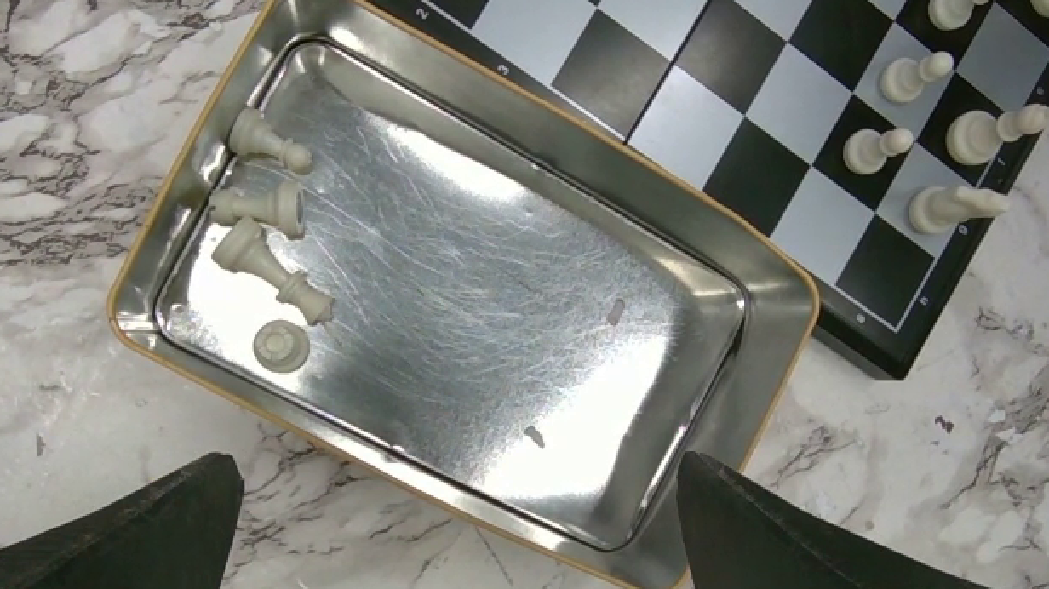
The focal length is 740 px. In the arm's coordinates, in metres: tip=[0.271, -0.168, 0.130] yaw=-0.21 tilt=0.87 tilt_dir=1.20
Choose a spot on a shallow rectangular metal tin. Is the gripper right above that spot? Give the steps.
Shallow rectangular metal tin: pixel (562, 337)
Where the gripper would land: (411, 426)
Gap right in the picture ≈ 0.055 m
Gap up in the picture ≈ 0.031 m
Picture right, in the arm's axes = (cos(yaw), sin(yaw)) = (cos(-0.21), sin(-0.21)) = (0.978, -0.208)
Picture up, in the arm's axes = (-sin(yaw), cos(yaw)) = (0.208, 0.978)
Move = gap right × picture right + gap up × picture up = 0.055 × (0.978, -0.208) + 0.031 × (0.208, 0.978) = (0.060, 0.019) m
Target = tip + move = (0.271, -0.168) + (0.060, 0.019) = (0.331, -0.149) m
Length of the move = √(0.060² + 0.019²) = 0.063 m
Lined up (within 0.02 m)? 0.063 ≥ 0.02, so no
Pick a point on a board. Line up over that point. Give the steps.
Board: pixel (717, 57)
Where the gripper would land: (411, 426)
Gap right in the picture ≈ 0.106 m
Gap up in the picture ≈ 0.129 m
Picture right, in the arm's axes = (cos(yaw), sin(yaw)) = (cos(-0.21), sin(-0.21)) = (0.978, -0.208)
Picture up, in the arm's axes = (-sin(yaw), cos(yaw)) = (0.208, 0.978)
Move = gap right × picture right + gap up × picture up = 0.106 × (0.978, -0.208) + 0.129 × (0.208, 0.978) = (0.131, 0.104) m
Target = tip + move = (0.271, -0.168) + (0.131, 0.104) = (0.402, -0.064) m
Length of the move = √(0.131² + 0.104²) = 0.167 m
Already lined up (within 0.02 m)? 0.167 ≥ 0.02, so no
